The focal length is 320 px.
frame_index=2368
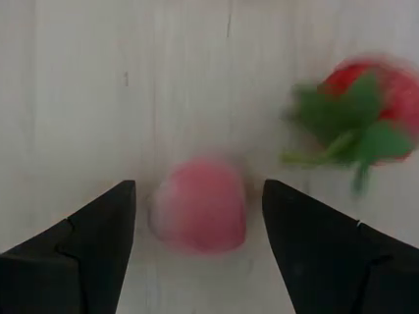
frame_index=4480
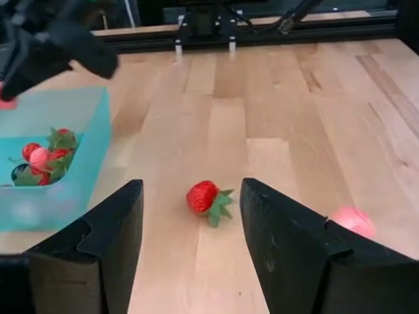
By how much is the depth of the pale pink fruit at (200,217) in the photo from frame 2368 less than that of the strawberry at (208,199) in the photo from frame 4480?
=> 20.0 cm
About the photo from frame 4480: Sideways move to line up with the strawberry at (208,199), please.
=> 3.2 cm right
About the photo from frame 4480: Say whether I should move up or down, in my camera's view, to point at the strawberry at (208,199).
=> down
